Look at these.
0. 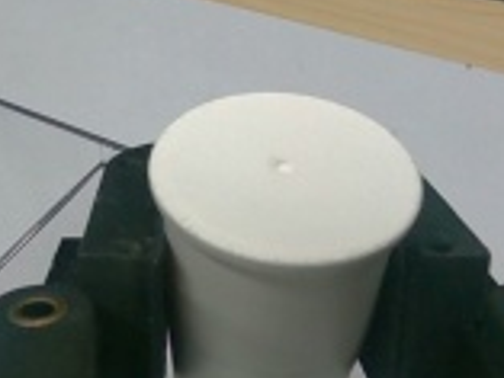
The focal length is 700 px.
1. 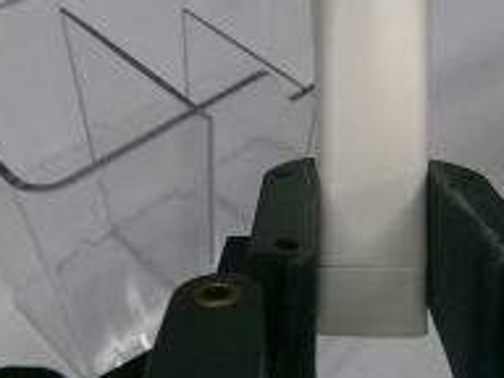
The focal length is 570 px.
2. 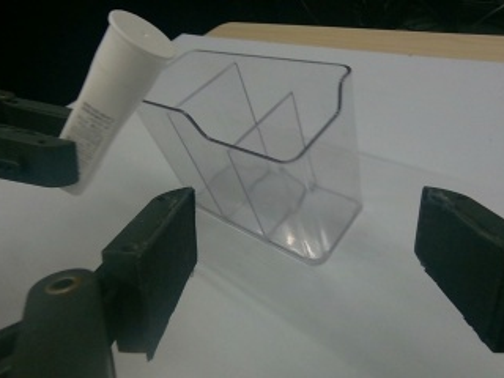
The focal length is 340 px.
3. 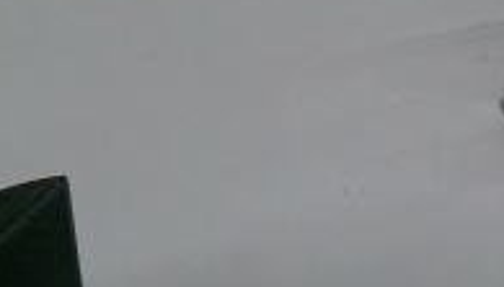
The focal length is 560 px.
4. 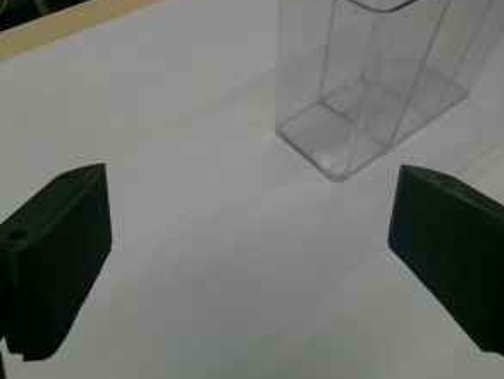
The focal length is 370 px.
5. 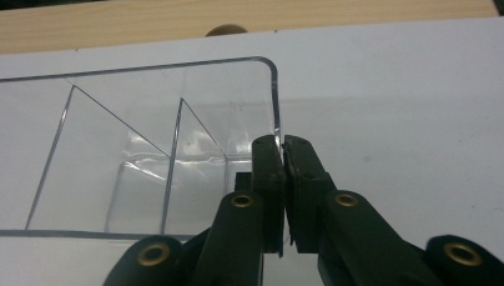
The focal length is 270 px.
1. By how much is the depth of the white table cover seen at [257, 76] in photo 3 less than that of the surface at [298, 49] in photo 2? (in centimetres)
19.4 centimeters
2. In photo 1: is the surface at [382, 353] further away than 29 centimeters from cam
no
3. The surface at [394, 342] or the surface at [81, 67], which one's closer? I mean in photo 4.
the surface at [394, 342]
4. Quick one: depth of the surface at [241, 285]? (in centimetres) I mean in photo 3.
~17.1 centimeters
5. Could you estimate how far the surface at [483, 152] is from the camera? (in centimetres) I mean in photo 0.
~28.5 centimeters
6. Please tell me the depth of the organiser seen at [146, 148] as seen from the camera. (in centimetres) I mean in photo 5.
~21.1 centimeters
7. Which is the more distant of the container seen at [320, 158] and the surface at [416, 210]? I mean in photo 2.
the surface at [416, 210]
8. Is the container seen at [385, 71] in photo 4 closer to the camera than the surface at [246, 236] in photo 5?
no
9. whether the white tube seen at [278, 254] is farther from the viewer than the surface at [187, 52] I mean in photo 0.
no
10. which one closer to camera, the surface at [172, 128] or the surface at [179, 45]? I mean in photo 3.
the surface at [172, 128]
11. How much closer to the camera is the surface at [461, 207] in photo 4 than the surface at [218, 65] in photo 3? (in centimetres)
15.9 centimeters
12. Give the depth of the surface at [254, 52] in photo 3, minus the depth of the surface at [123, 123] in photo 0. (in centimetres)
-6.1 centimeters
